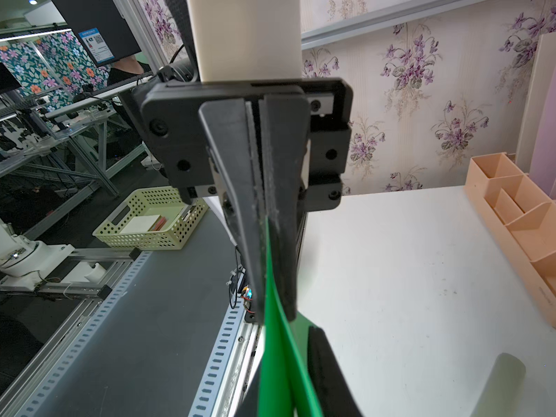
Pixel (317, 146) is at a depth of 12.6 centimetres.
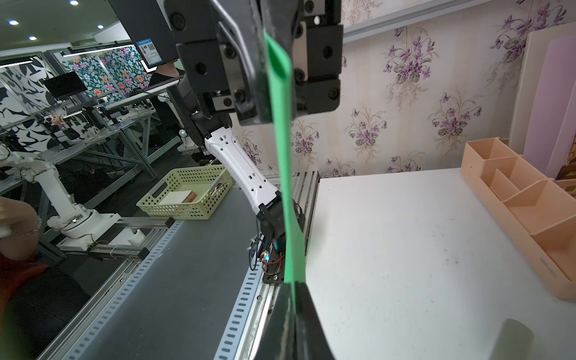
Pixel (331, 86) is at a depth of 13.3 centimetres.
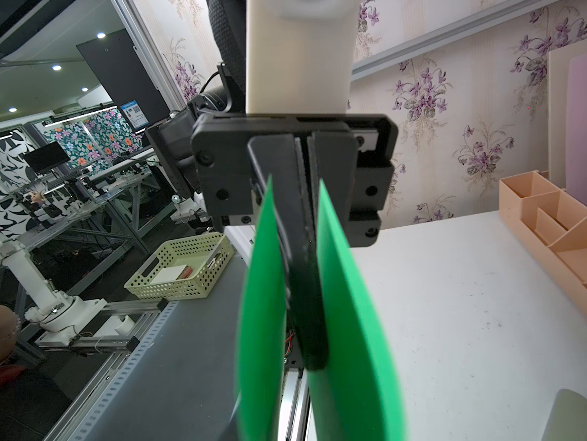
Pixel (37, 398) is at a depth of 68.0 centimetres.
